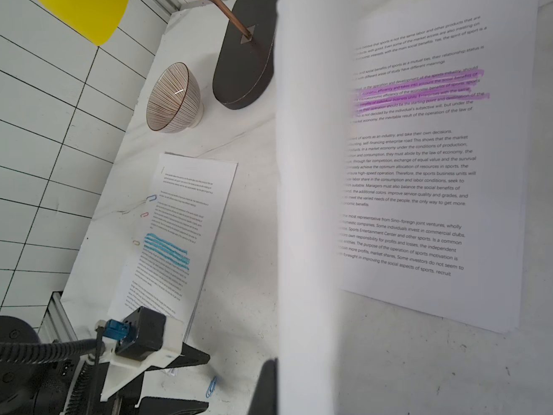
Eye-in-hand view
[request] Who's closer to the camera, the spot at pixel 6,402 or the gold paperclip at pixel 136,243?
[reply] spot at pixel 6,402
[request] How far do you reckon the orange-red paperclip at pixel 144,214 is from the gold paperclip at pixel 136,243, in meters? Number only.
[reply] 0.052
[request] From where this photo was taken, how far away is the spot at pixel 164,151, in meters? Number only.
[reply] 0.555
